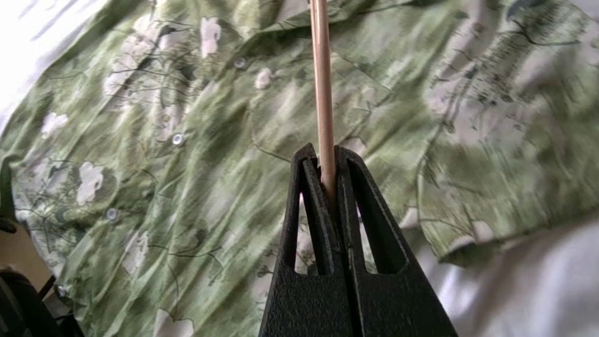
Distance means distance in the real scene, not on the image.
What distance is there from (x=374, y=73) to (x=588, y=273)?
219 mm

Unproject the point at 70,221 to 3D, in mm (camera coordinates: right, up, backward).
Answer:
(-249, -57, -408)

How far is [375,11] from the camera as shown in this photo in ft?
1.184

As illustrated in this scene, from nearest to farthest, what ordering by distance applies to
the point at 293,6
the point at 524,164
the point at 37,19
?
1. the point at 524,164
2. the point at 293,6
3. the point at 37,19

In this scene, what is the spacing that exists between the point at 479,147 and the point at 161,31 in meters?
0.377

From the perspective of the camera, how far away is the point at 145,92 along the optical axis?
1.436ft

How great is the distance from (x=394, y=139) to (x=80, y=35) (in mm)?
433

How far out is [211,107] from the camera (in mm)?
383

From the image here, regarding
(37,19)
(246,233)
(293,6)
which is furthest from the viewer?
(37,19)

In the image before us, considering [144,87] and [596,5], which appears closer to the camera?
[596,5]

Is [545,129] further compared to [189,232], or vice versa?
[189,232]

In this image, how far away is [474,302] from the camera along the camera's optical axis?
25.4 centimetres

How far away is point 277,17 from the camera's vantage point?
0.398m

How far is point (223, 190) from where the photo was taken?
0.354m

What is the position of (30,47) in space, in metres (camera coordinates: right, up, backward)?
(-0.385, 0.173, -0.539)

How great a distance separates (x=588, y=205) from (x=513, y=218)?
0.159ft

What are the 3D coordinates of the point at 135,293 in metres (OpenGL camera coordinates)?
(-0.155, -0.118, -0.355)

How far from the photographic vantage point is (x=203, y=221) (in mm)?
351

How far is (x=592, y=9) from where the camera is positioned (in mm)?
290

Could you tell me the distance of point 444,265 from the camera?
0.268m

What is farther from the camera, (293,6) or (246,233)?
(293,6)

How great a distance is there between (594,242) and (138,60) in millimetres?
473

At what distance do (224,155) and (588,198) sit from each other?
29.2cm
